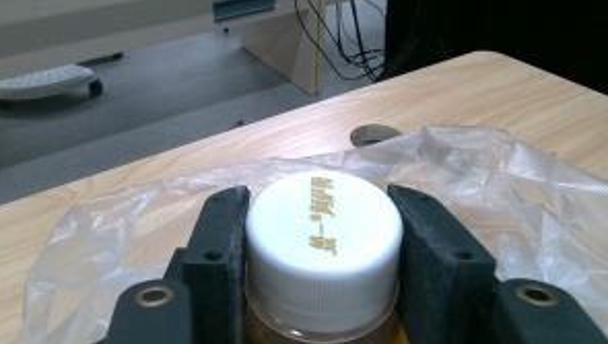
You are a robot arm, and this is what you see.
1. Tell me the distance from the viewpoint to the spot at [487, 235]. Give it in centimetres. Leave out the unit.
26.4
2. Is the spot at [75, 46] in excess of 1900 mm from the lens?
No.
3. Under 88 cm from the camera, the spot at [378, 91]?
Yes.
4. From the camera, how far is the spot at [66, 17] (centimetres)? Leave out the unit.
113.7
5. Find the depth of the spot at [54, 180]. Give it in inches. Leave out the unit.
51.1
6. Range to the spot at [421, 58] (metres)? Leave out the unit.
1.461
